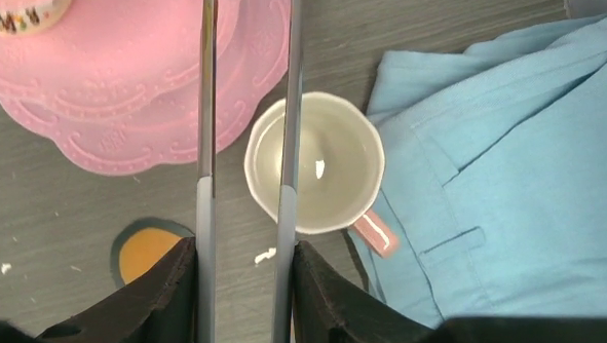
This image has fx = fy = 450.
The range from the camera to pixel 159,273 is 4.1 in.
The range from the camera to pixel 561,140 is 13.5 in.
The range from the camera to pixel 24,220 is 14.2 in.
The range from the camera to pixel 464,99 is 13.0 in.
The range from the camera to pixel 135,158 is 13.8 in.
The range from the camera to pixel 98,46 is 10.4 in.
